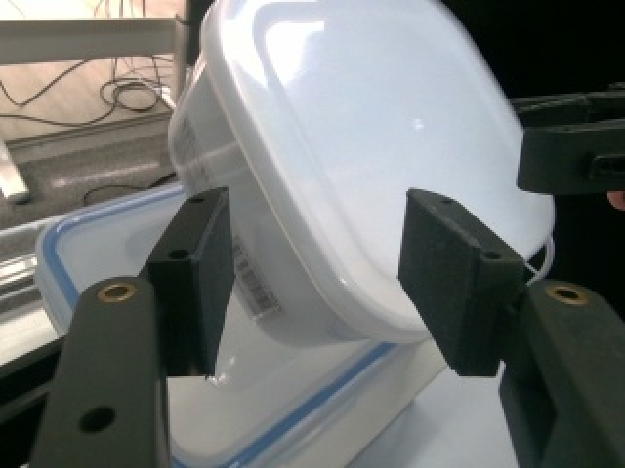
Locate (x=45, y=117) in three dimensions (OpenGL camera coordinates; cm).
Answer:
(-103.0, 44.9, -157.3)

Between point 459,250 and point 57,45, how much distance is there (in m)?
1.698

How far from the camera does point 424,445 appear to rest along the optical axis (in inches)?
17.12

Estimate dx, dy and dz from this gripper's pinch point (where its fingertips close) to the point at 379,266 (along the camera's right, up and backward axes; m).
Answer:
(0.021, -0.010, -0.044)

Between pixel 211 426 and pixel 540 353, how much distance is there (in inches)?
3.84

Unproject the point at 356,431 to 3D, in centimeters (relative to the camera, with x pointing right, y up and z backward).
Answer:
(2.1, -9.8, -21.1)

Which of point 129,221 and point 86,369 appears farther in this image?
point 129,221

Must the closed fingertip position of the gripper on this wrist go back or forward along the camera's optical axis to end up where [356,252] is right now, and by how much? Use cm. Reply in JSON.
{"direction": "forward", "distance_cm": 3.7}

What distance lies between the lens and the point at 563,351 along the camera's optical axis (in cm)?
6.3

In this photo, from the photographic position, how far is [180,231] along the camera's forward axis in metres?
0.090

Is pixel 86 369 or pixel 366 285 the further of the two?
pixel 366 285

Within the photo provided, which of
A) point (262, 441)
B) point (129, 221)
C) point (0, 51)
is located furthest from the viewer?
point (0, 51)

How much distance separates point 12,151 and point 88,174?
266mm

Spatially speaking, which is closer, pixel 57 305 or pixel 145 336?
pixel 145 336

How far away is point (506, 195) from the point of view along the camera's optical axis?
0.217m

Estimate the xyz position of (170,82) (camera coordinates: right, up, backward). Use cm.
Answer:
(-63.1, 67.4, -184.9)

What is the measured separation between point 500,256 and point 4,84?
82.49 inches

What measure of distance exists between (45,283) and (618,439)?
166 mm

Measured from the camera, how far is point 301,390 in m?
0.146

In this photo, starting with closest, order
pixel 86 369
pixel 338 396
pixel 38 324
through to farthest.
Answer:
1. pixel 86 369
2. pixel 338 396
3. pixel 38 324

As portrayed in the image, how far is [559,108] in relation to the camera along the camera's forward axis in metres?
0.192

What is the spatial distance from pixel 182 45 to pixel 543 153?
1787 millimetres

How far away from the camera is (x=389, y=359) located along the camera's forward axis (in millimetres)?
173

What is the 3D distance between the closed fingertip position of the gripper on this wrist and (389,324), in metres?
0.046

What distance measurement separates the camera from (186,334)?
0.263 feet

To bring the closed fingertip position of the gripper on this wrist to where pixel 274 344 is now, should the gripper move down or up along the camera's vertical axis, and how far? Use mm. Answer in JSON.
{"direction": "down", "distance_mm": 39}

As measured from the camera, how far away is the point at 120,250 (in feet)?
0.543
